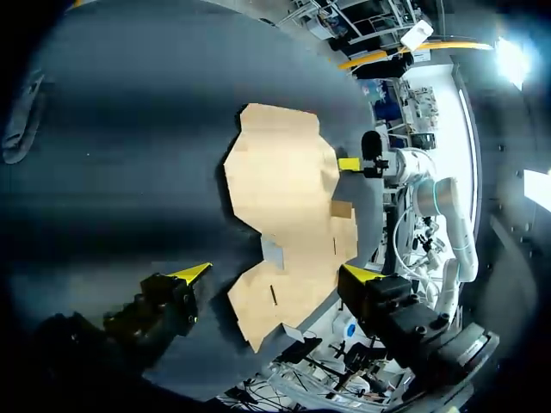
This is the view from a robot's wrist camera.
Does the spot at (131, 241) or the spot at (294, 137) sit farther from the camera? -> Probably the spot at (294, 137).
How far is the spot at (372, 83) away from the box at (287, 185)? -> It's about 372.3cm.
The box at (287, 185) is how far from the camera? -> It's about 27.7cm away.
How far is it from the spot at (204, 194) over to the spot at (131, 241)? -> Looks like 9.5cm.
